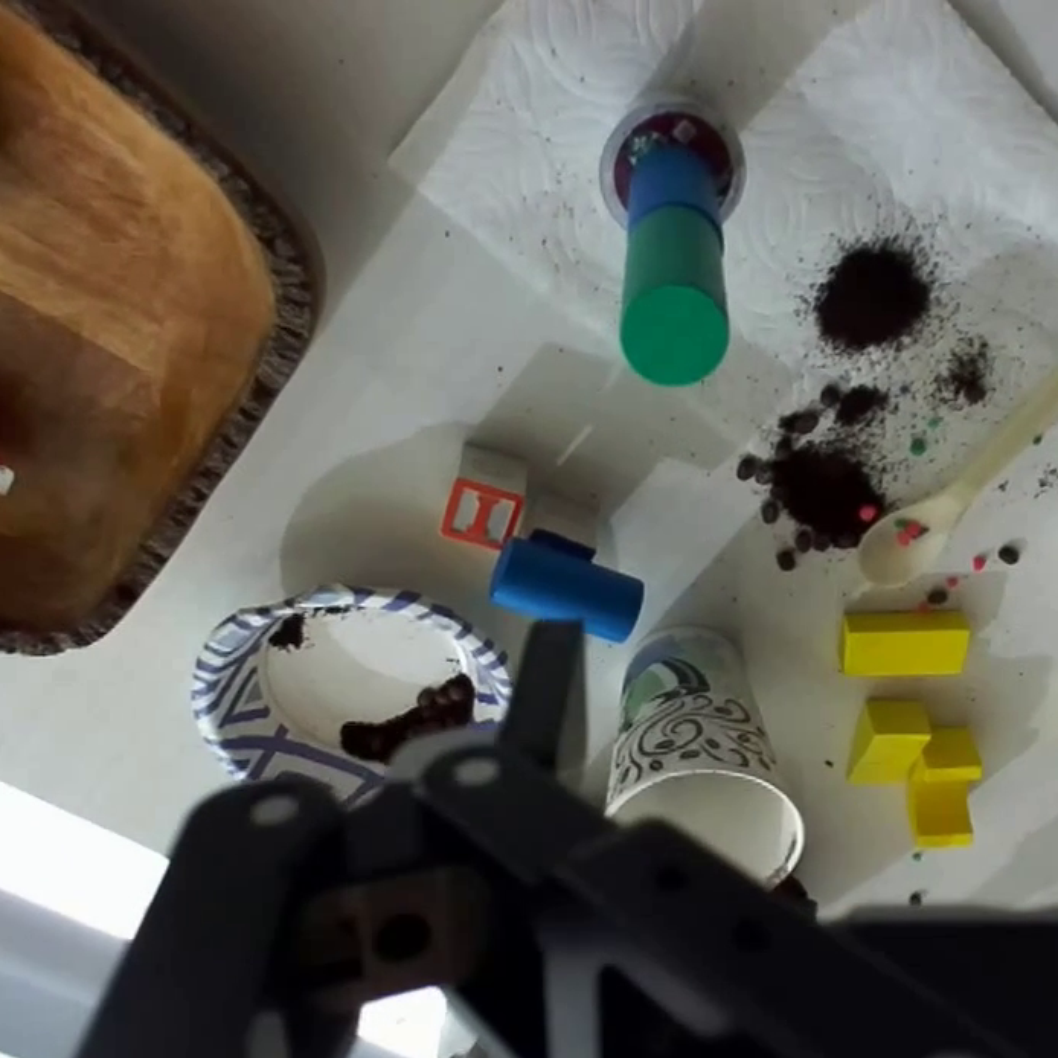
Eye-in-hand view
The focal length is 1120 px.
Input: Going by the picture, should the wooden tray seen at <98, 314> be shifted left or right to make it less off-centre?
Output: Right
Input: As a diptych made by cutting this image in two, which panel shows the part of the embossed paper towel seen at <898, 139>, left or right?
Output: Right
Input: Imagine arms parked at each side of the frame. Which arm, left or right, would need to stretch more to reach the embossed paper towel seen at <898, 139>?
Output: Left
